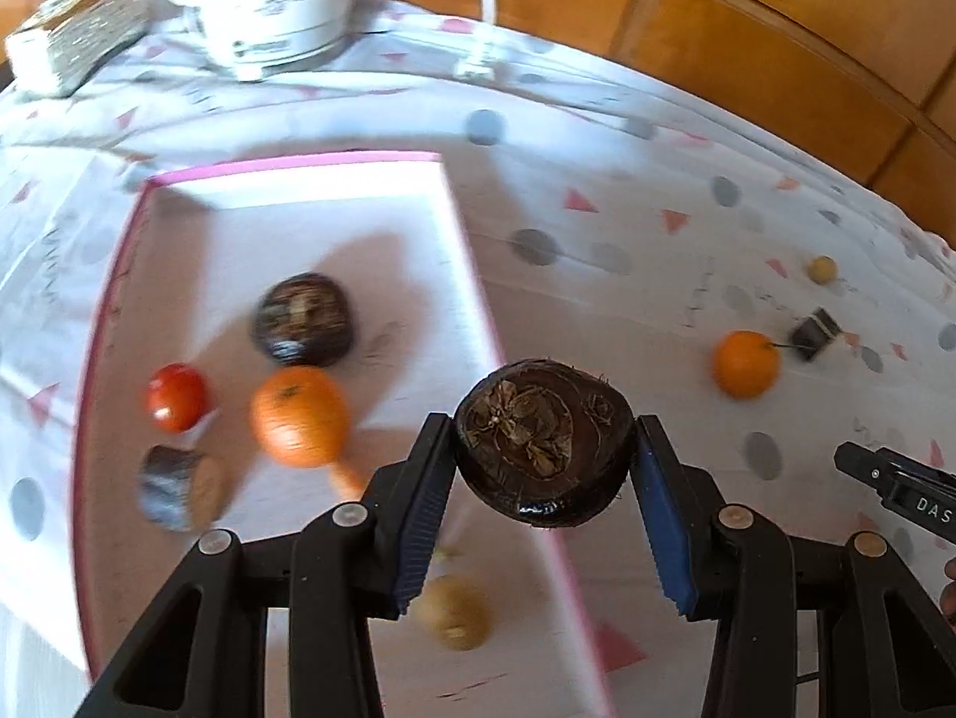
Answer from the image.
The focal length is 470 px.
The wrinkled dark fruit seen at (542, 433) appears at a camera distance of 10.6 centimetres.
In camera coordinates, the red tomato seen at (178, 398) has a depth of 14.4 centimetres.
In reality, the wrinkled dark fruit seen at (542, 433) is 4.4 centimetres wide.
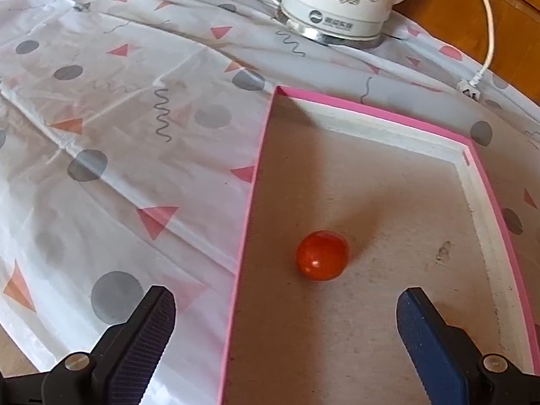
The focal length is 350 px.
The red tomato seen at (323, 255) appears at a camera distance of 18.6 centimetres.
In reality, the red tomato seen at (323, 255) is 2.9 centimetres wide.
